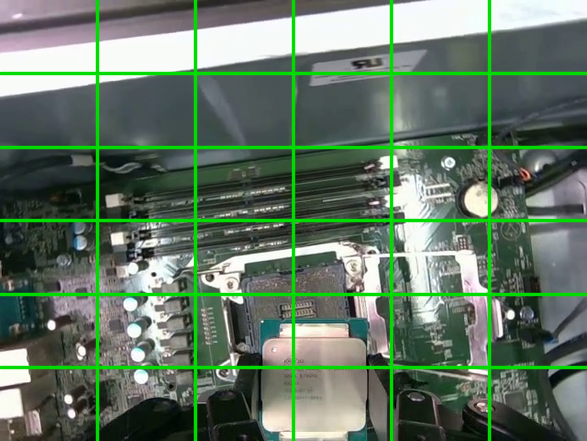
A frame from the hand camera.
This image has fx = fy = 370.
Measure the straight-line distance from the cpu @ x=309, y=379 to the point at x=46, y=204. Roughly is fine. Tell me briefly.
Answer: Best guess: 7 inches.
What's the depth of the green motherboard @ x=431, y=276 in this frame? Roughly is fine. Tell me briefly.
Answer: Maybe 8 inches.
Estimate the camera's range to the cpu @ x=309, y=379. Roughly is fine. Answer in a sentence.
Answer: The cpu @ x=309, y=379 sits about 6 inches away.
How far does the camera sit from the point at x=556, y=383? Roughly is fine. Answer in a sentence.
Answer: The depth is 9 inches.
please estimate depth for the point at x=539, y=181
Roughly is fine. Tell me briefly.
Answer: About 9 inches.
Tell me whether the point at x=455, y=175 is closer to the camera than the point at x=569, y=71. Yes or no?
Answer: no
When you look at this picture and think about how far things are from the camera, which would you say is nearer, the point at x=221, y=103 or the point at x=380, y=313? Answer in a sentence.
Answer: That would be the point at x=221, y=103.
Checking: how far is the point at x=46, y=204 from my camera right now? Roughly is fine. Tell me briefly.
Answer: Somewhere near 8 inches.
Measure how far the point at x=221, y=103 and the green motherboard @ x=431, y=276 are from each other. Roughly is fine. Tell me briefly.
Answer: Best guess: 6 inches.
